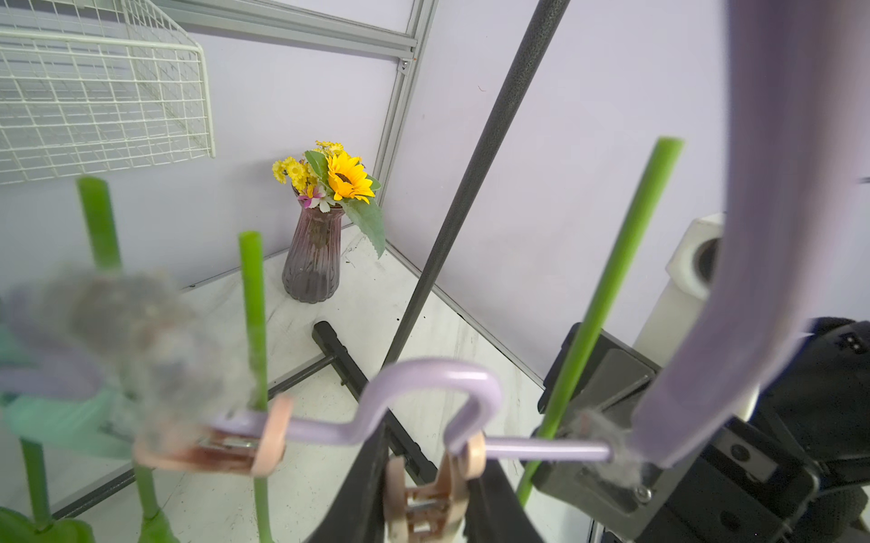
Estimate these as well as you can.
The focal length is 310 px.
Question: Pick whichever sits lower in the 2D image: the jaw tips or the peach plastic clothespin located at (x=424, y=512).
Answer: the peach plastic clothespin located at (x=424, y=512)

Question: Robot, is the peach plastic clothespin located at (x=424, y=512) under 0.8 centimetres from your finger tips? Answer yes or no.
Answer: no

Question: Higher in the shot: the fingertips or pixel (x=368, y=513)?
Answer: the fingertips

